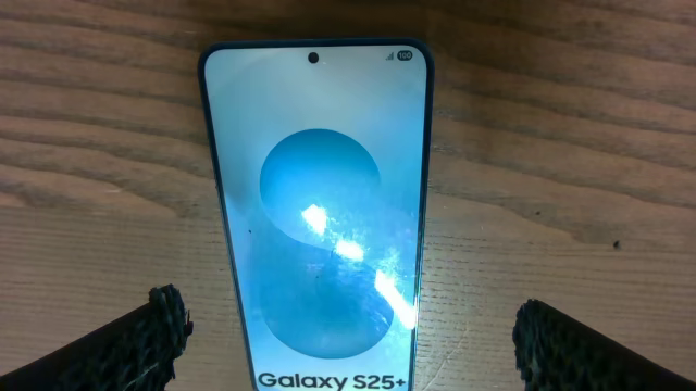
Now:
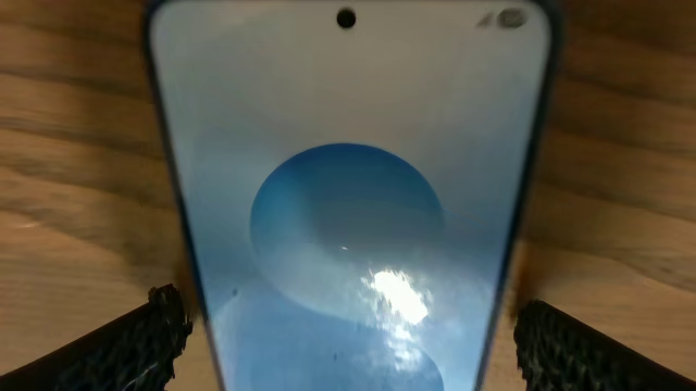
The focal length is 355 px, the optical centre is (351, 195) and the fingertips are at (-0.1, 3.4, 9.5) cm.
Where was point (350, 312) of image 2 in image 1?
[326, 243]
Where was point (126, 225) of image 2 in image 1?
[179, 189]
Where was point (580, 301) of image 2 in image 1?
[485, 238]
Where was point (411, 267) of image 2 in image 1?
[362, 210]
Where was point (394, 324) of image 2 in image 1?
[355, 251]
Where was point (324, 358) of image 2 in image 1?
[309, 279]
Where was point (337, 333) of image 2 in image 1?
[317, 260]
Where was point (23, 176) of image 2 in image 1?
[115, 157]
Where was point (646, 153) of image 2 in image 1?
[506, 133]
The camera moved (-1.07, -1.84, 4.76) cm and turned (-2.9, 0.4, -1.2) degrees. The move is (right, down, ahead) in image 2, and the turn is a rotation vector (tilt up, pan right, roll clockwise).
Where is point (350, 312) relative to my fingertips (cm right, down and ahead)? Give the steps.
In image 1: (326, 243)
Lens distortion: small
With the camera's turn undone = (326, 243) rotated by (2.9, -0.4, 1.2) degrees = (323, 224)
Parallax in y = 224 − 312 = -88 px
Pixels from centre = 224 − 195 = 29 px
Depth = (focal length × move down − pixels from centre × move ahead) / parallax = (355 × (-1.84) − 29 × 4.76) / (-88) = (-653.2 − 138.04) / (-88) = -791.24 / (-88) = 9.0 cm
Right of the camera = (x − centre x) × depth / focal length = (350 − 351) × 9.0 / 355 = 0.0 cm
Down from the camera = (y − centre y) × depth / focal length = (312 − 195) × 9.0 / 355 = 3.0 cm
From the fingertips = (right, down, depth) − fingertips = (0.0, 3.0, 9.0) − (-0.1, 3.4, 9.5) = (0.1, -0.4, -0.5) cm
Is that point where the fingertips would close? yes
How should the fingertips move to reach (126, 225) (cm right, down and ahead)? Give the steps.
In image 1: (179, 189)
Lens distortion: small
With the camera's turn undone = (179, 189) rotated by (2.9, -0.4, 1.2) degrees = (176, 167)
Parallax in y = 167 − 225 = -58 px
Pixels from centre = 167 − 195 = -28 px
Depth = (focal length × move down − pixels from centre × move ahead) / parallax = (355 × (-1.84) − (-28) × 4.76) / (-58) = (-653.2 − (-133.28)) / (-58) = -519.92 / (-58) = 9.0 cm
Right of the camera = (x − centre x) × depth / focal length = (126 − 351) × 9.0 / 355 = -5.7 cm
Down from the camera = (y − centre y) × depth / focal length = (225 − 195) × 9.0 / 355 = 0.8 cm
From the fingertips = (right, down, depth) − fingertips = (-5.7, 0.8, 9.0) − (-0.1, 3.4, 9.5) = (-5.6, -2.6, -0.5) cm
Is that point where the fingertips would close? no
